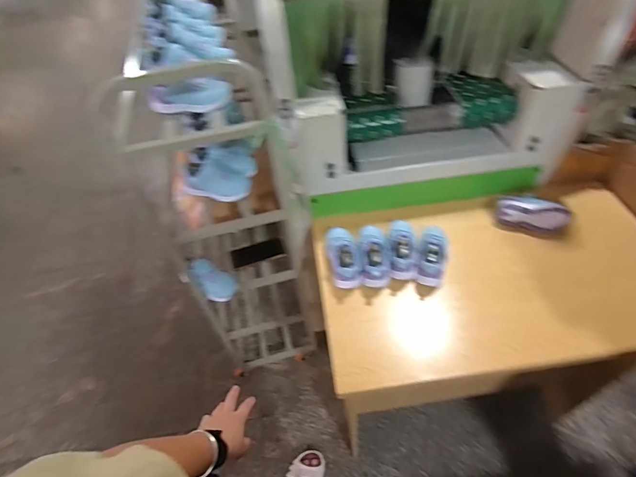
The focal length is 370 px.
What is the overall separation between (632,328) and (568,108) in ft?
1.66

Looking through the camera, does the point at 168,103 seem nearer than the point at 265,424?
Yes

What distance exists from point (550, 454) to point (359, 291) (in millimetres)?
981

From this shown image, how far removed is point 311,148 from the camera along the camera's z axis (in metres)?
0.84

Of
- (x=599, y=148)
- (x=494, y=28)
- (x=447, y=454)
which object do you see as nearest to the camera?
(x=494, y=28)

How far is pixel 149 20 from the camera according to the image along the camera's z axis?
0.94 m

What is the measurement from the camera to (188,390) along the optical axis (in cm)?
159.0

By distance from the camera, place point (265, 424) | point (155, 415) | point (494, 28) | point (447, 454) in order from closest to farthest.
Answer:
point (494, 28), point (447, 454), point (265, 424), point (155, 415)

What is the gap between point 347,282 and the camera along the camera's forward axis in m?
0.83

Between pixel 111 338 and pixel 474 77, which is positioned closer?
pixel 474 77

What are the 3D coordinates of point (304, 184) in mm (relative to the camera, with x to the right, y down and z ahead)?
(-31, -127, 903)

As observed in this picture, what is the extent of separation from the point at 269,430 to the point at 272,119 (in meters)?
1.16

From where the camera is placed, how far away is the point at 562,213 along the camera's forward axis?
0.86 metres

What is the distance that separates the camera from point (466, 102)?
890 mm

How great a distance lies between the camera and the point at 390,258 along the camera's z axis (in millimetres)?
840

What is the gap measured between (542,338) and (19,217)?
258.4 cm

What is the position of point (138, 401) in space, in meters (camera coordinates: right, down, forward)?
(-0.741, 0.679, 1.554)

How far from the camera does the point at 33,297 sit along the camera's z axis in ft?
6.47

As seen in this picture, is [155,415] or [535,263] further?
[155,415]

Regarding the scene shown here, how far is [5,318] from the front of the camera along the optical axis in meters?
1.93

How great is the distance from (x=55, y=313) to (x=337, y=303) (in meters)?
1.76

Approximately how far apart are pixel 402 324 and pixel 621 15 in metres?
0.74

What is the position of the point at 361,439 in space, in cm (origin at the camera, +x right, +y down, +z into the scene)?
(16.6, 75.8, 136.6)
